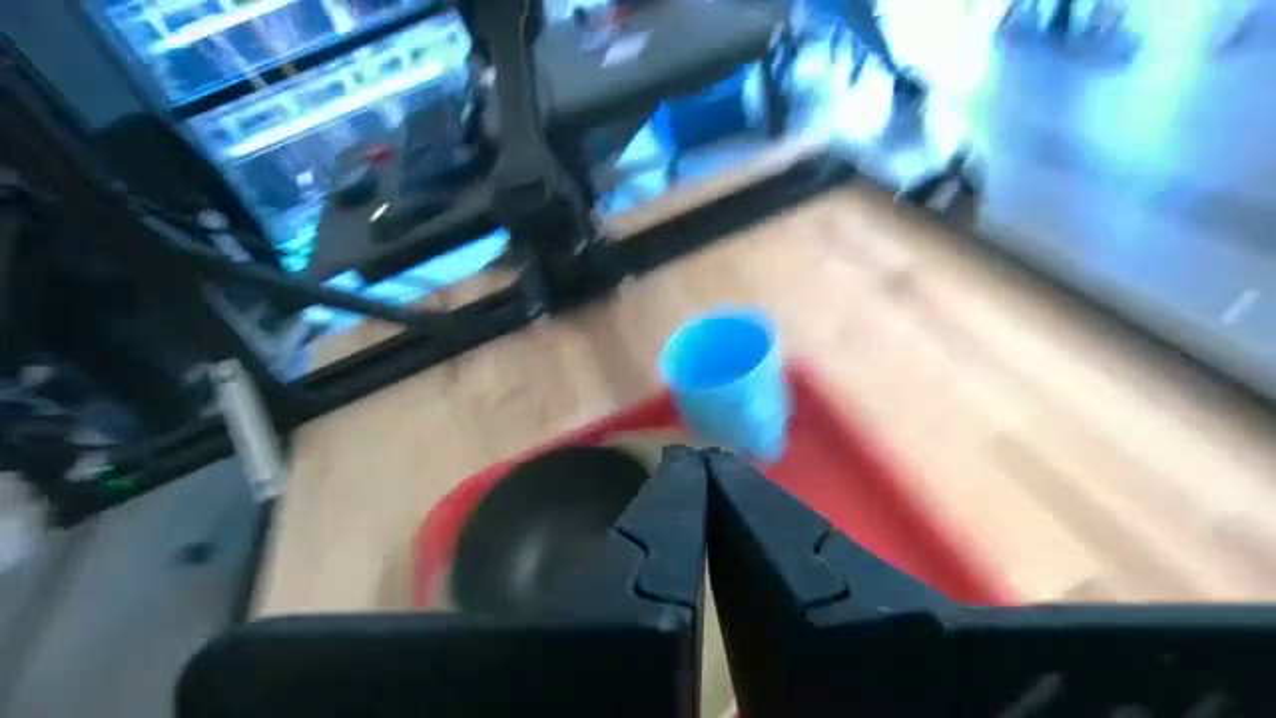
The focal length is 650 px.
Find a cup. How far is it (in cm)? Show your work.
Location: (720, 356)
Edge pixels: (674, 399), (784, 378)
Span in pixels = √((784 − 674)² + (399 − 378)²) = 112 px
Physical span ≈ 8.1 cm
Distance from the camera = focal length × physical span / span in pixels = 650 × 8.1 / 112 = 47.0 cm
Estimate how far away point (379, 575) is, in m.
0.532
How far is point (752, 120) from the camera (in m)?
2.924
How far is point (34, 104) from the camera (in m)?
0.521
